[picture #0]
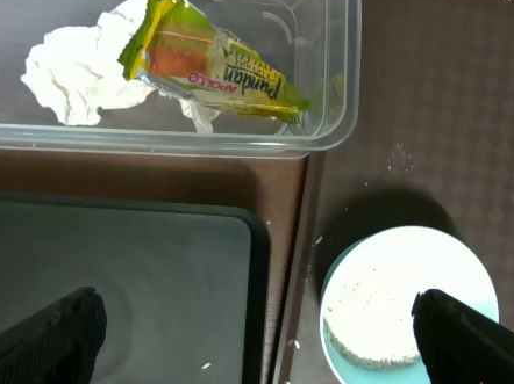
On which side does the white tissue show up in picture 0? left
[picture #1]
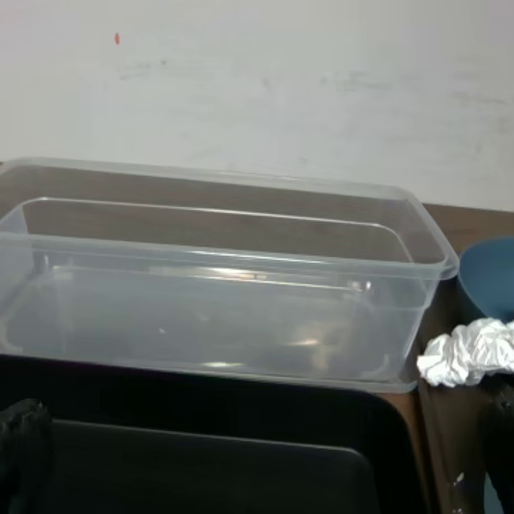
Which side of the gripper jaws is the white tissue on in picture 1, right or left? right
